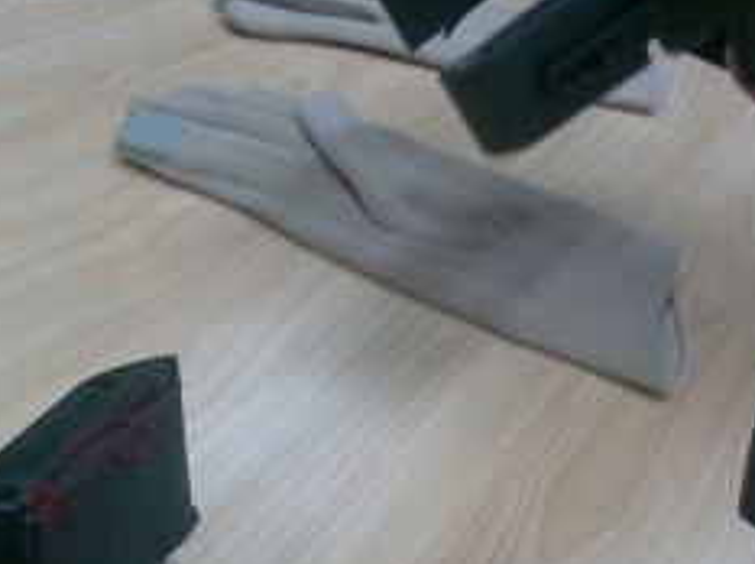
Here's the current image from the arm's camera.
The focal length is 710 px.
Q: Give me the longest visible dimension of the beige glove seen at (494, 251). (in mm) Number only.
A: 239
